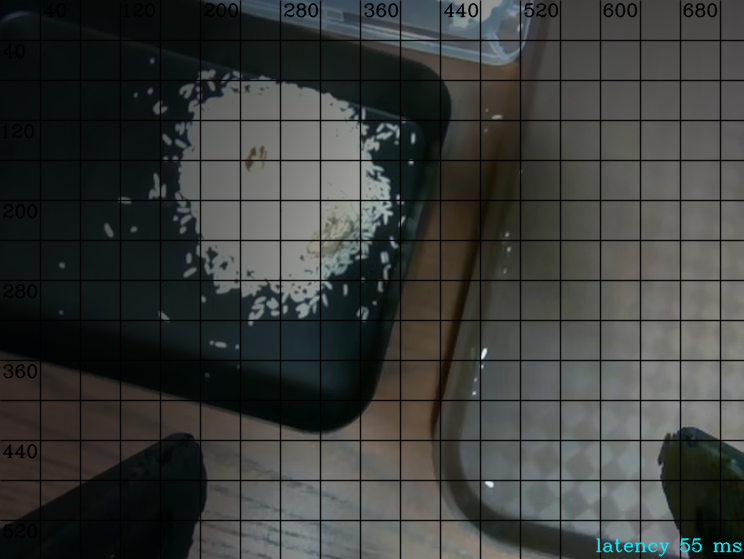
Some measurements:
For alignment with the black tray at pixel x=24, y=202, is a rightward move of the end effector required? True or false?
false
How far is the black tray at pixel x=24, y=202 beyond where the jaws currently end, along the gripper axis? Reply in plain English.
179 mm.
